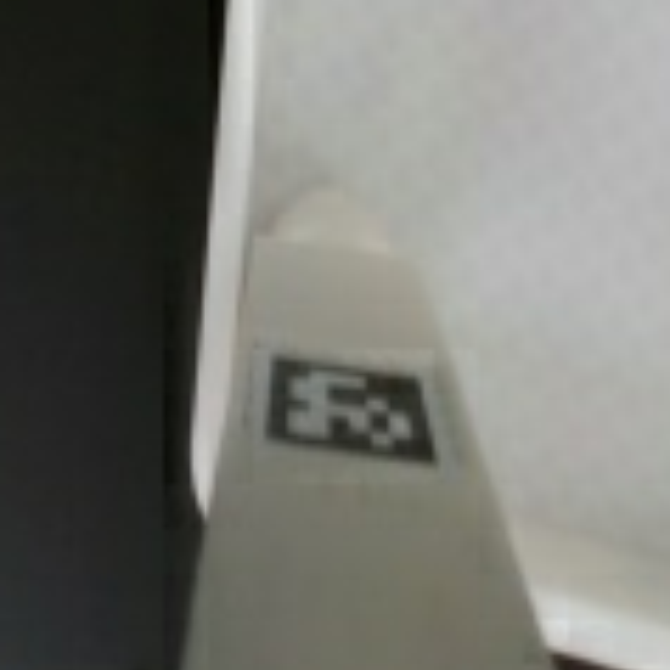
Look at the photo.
farther from camera: point (92,481) than point (284,335)?
[a] Yes
[b] No
a
Compute the depth of point (661,149) in camera coordinates.
[a] 5.3 centimetres
[b] 10.3 centimetres
[c] 20.0 centimetres
[d] 2.7 centimetres
c
What's the depth of point (182,340) in this frame?
[a] 20.5 centimetres
[b] 11.5 centimetres
[c] 36.4 centimetres
a
How far apart, point to point, are point (492,2) and point (47,419)?
[a] 2.4 centimetres
[b] 5.3 centimetres
[c] 11.5 centimetres
c
Camera-to-point (487,109) range?
[a] 19.7 centimetres
[b] 31.5 centimetres
a
Give the depth of point (492,2) relative to the camera.
[a] 33.4 centimetres
[b] 57.2 centimetres
[c] 11.3 centimetres
[d] 19.4 centimetres
d
